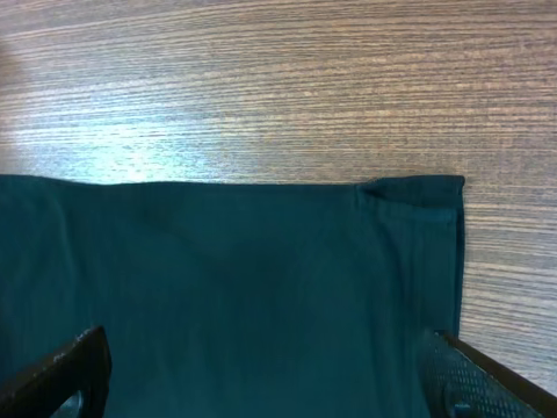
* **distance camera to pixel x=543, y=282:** 16.3 cm
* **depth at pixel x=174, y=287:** 21.5 cm
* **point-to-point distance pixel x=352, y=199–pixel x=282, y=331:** 7.7 cm
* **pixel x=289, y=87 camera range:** 19.8 cm
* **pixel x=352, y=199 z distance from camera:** 18.7 cm
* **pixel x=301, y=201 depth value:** 19.4 cm
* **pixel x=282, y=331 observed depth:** 19.6 cm
